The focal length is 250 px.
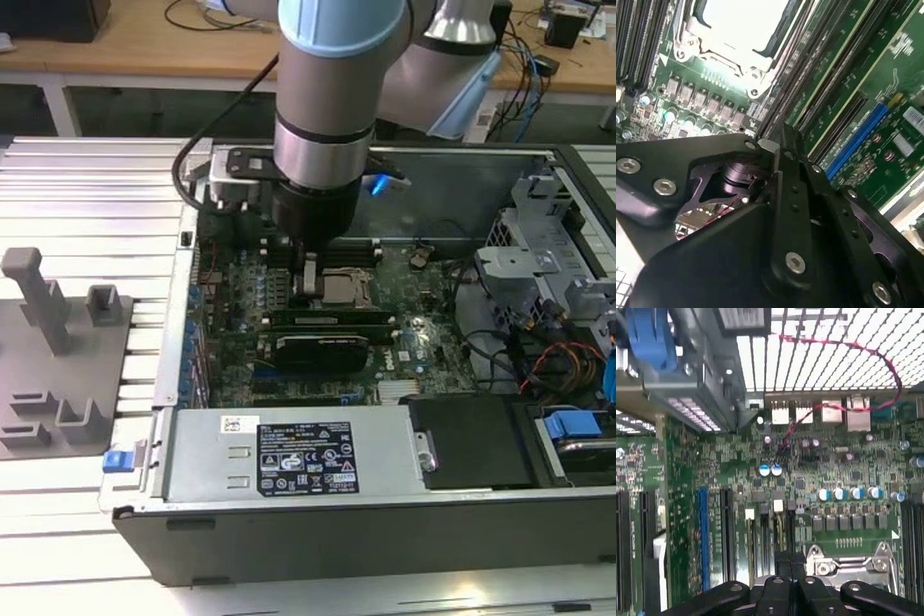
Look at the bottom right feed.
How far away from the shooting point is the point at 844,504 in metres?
0.203

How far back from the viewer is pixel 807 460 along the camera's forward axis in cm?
20.0

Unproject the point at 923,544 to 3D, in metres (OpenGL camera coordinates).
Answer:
(0.124, -0.067, -0.199)

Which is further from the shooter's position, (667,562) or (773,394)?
(773,394)

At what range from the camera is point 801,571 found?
0.136m

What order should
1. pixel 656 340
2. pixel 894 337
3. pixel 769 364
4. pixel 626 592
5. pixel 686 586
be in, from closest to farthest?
pixel 656 340 → pixel 894 337 → pixel 769 364 → pixel 686 586 → pixel 626 592

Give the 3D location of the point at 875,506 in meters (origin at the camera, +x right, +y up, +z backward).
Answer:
(0.086, -0.036, -0.203)

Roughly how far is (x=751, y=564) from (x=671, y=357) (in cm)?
16.1

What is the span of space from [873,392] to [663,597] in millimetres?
179

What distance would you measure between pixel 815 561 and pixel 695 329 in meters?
0.176

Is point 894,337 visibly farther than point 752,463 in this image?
No

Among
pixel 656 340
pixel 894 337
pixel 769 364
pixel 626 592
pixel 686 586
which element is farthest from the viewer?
pixel 626 592

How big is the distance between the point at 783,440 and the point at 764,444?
0.068ft

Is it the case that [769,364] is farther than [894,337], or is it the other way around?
[769,364]

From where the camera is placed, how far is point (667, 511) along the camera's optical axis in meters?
0.131

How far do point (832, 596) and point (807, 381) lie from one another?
0.376ft

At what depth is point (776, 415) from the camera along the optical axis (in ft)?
0.628

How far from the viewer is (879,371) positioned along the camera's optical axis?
0.141 metres

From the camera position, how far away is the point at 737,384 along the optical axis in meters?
0.152

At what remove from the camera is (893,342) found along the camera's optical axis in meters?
0.108

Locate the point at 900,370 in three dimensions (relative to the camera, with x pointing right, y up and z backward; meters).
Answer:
(0.074, 0.052, -0.141)

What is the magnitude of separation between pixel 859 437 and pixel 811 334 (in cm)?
12.5

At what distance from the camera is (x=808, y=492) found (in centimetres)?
20.3
